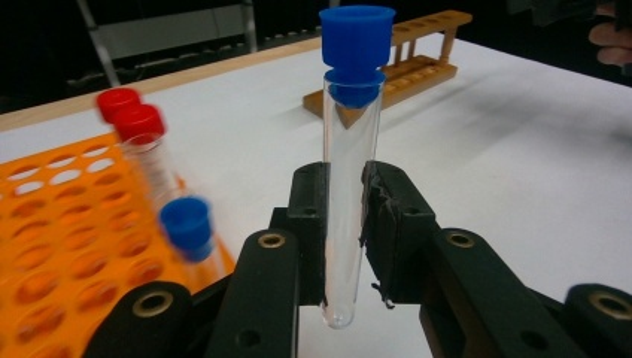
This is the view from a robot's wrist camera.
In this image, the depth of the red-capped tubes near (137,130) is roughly 14.0 centimeters.
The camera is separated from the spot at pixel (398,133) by 36.1 centimeters.
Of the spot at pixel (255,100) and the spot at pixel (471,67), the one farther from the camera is the spot at pixel (471,67).
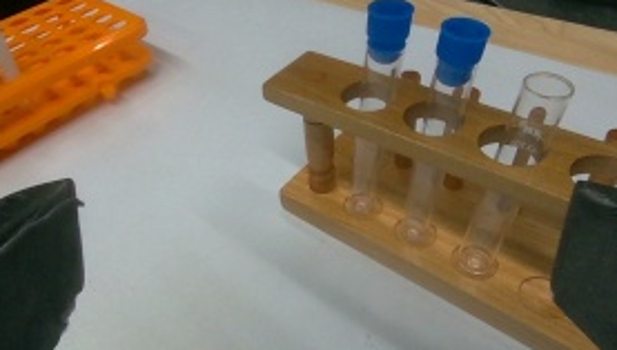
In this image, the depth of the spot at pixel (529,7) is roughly 168.0 centimeters.
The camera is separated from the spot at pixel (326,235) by 26.3 centimeters.
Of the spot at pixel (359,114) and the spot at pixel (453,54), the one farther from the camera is the spot at pixel (359,114).
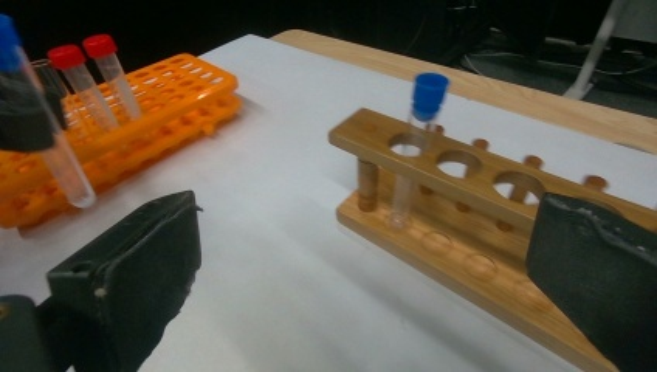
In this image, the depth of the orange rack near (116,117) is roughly 31.9 centimeters.
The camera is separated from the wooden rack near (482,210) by 15.9 centimeters.
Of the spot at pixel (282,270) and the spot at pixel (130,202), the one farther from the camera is the spot at pixel (130,202).
